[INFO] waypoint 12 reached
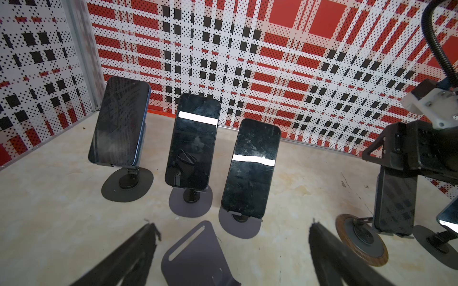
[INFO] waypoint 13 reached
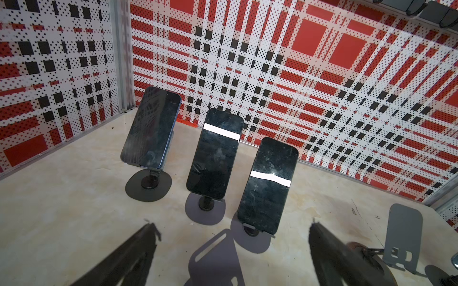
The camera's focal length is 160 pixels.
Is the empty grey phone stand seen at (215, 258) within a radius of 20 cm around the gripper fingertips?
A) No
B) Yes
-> B
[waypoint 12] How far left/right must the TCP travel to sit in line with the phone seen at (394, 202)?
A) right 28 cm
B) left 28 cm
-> A
